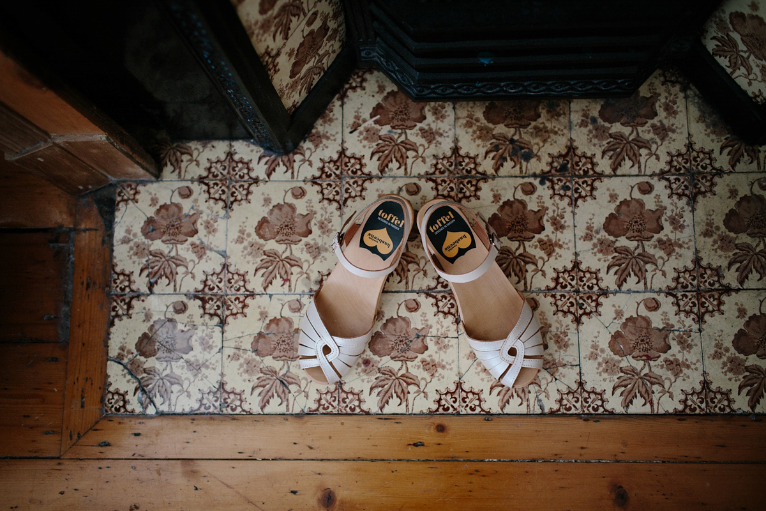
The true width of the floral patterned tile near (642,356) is 6.2 in.
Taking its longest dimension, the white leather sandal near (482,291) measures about 10.1 in.
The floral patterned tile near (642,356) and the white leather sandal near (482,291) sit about 8.9 in from each other.
